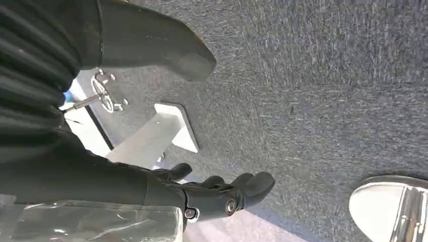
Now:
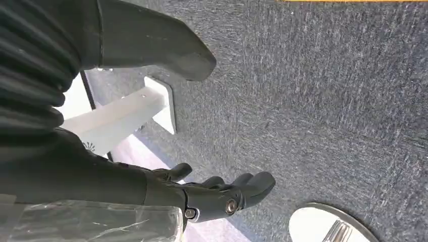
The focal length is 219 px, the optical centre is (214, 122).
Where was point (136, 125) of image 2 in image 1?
[157, 154]
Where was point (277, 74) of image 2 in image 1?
[287, 52]
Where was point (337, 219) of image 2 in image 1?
[405, 187]
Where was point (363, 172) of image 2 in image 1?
[421, 124]
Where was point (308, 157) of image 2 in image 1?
[348, 129]
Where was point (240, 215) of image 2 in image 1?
[290, 216]
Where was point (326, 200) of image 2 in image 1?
[385, 170]
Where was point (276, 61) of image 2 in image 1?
[283, 39]
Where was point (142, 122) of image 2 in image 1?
[163, 149]
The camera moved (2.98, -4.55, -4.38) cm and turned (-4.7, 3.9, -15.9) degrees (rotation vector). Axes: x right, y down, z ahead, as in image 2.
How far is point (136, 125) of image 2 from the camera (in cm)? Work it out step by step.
In image 1: (157, 154)
Lens distortion: small
With the camera's turn undone = (157, 154) rotated by (4.7, -3.9, 15.9) degrees = (137, 117)
Shift in y = 117 - 125 = -8 px, too small to triangulate
Depth ~ 119.0 cm
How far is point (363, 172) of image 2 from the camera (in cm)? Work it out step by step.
In image 1: (421, 124)
Lens distortion: small
With the camera's turn undone = (421, 124) rotated by (4.7, -3.9, 15.9) degrees = (388, 158)
Shift in x = 388 - 363 = 25 px
Pixels from centre = 388 - 214 = 174 px
Depth = (focal length * move right - pixels from centre * move ahead) / shift = (219 * 2.98 - 174 * (-4.38)) / 25 = (652.62 - (-762.12)) / 25 = 1414.74 / 25 = 56.6 cm
